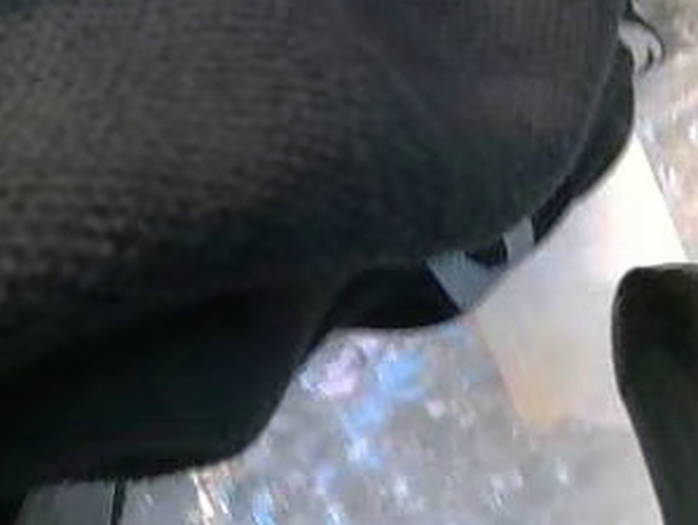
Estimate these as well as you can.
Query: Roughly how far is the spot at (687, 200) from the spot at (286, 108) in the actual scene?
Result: Best guess: 12.4 centimetres.
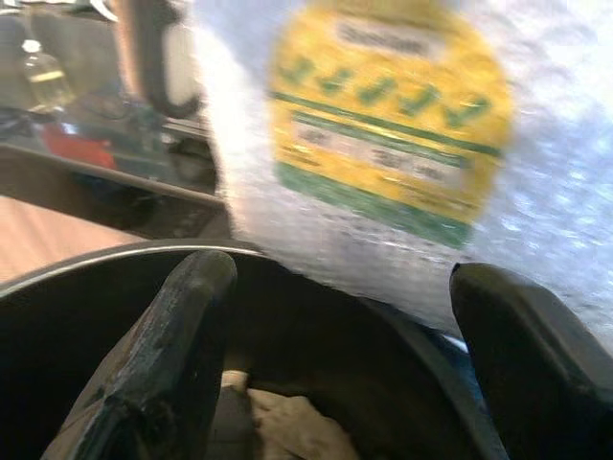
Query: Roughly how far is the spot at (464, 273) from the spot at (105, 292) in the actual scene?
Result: Best guess: 21.2 centimetres.
